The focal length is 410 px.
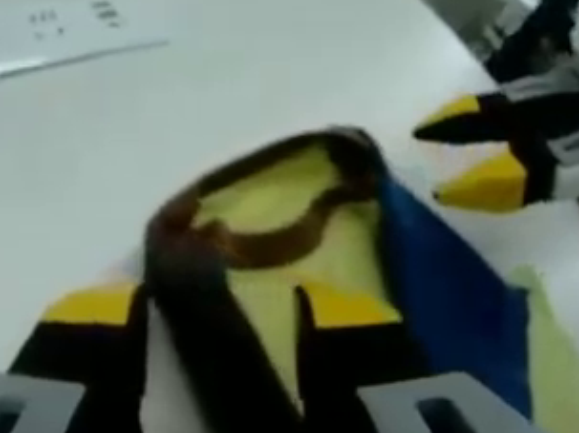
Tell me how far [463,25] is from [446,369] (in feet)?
7.950

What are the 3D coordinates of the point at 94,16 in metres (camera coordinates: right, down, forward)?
(-0.119, -0.120, 0.205)

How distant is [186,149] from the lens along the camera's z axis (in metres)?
0.204

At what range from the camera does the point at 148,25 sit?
226mm

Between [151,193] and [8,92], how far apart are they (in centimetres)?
9.0

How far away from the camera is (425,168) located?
31.1cm

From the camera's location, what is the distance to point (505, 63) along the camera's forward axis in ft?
2.187

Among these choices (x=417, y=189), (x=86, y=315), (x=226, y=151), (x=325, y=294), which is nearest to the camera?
(x=86, y=315)

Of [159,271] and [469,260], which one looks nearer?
[159,271]

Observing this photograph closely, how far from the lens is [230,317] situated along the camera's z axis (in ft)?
0.482

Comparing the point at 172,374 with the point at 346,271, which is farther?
the point at 346,271

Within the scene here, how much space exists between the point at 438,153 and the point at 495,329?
0.514ft

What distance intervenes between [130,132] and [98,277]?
0.078 metres

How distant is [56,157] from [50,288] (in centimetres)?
6.3

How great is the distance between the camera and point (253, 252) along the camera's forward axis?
191 millimetres

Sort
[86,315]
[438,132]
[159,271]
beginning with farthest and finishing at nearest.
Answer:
[438,132] → [159,271] → [86,315]

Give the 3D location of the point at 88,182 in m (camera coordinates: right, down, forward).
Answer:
(-0.090, -0.013, 0.168)

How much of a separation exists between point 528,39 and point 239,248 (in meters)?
0.711

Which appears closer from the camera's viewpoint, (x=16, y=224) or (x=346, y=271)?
(x=16, y=224)

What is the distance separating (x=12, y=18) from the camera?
0.172 meters

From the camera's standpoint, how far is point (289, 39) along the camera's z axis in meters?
0.297

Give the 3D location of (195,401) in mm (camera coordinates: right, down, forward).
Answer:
(-35, 79, 155)

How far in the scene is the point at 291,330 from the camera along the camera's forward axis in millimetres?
187
